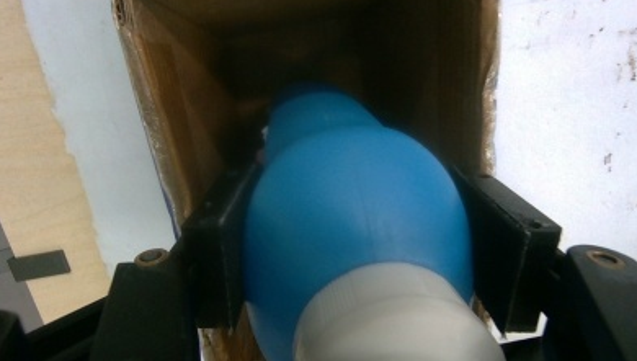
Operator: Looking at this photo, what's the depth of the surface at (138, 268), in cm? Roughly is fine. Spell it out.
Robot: Seven centimetres
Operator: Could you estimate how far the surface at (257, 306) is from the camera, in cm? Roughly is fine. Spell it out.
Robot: Eight centimetres
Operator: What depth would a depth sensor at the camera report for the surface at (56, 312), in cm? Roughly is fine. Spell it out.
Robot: Thirty centimetres
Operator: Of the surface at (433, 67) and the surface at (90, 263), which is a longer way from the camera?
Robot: The surface at (90, 263)
